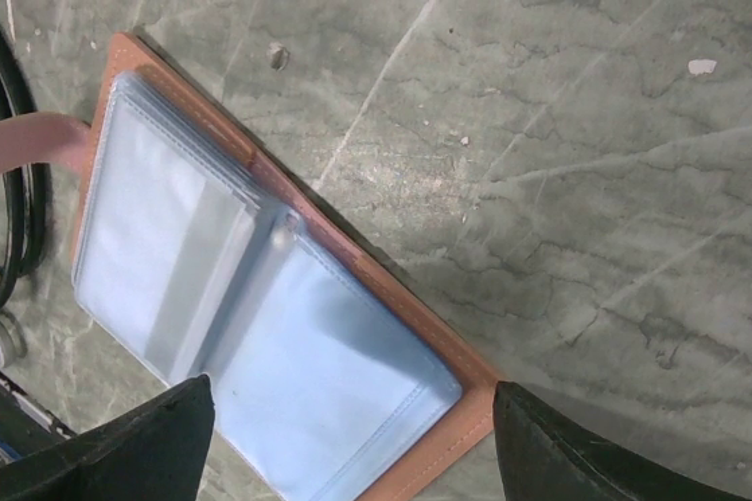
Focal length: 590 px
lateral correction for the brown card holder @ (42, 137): left
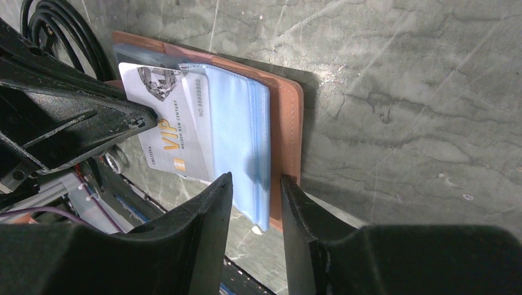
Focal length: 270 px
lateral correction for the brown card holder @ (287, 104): right
